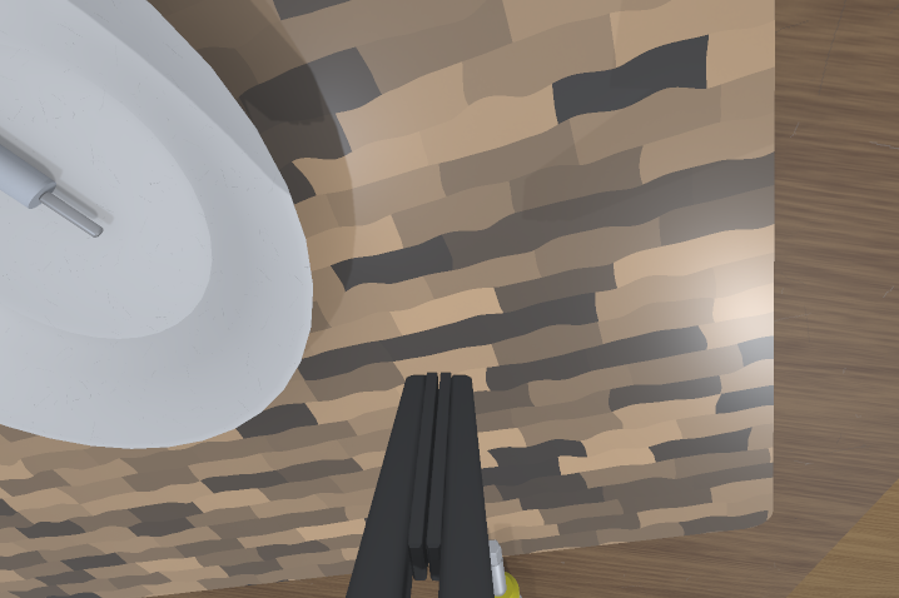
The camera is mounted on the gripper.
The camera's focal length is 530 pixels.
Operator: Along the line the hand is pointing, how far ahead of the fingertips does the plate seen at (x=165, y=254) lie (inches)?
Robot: 2.4 in
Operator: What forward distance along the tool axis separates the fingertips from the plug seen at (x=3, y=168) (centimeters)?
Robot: 5.5 cm
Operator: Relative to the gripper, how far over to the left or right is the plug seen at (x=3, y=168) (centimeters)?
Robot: left 12.8 cm
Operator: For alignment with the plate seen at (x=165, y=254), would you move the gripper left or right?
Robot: left
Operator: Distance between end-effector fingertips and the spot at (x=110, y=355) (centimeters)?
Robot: 15.0 cm
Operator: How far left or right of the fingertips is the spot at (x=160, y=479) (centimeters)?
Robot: left 14.3 cm
